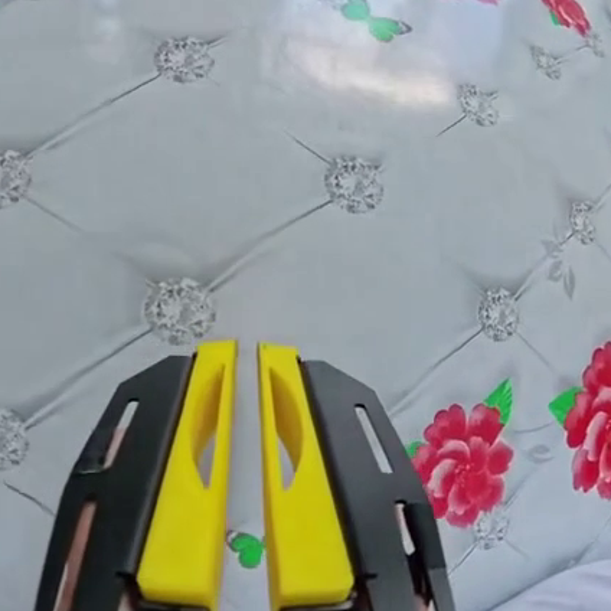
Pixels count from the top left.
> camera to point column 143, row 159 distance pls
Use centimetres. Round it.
18 centimetres
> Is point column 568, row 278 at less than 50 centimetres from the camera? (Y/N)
Y
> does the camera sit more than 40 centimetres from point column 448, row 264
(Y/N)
N
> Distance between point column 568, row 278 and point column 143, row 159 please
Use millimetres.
273 millimetres
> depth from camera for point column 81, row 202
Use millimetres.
169 millimetres
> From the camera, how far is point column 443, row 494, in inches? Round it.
8 inches
